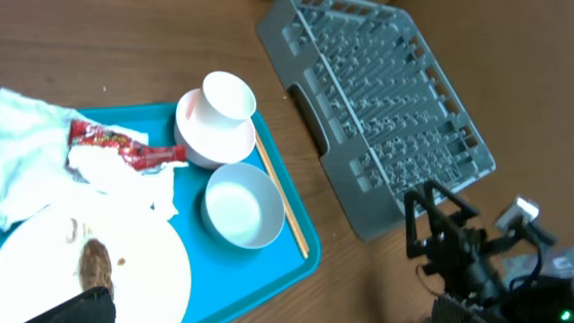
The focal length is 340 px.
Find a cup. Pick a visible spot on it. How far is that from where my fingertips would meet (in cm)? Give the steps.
Where the fingertips would meet: at (271, 304), depth ≈ 9.5 cm
Cup: at (224, 108), depth ≈ 43.1 cm
Ahead = object depth − fingertip depth = 43.1 − 9.5 = 33.6 cm
Right of the fingertips ≈ -6.4 cm
Down from the fingertips ≈ -13.4 cm
Straight-line distance = √(ahead² + right² + down²) = √(33.6² + (-6.4)² + (-13.4)²) = 36.7 cm
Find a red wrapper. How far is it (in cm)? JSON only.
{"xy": [144, 157], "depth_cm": 40.1}
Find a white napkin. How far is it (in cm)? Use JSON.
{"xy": [30, 178], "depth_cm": 34.3}
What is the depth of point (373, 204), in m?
0.57
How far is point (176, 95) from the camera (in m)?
0.51
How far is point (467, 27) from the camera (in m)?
0.84
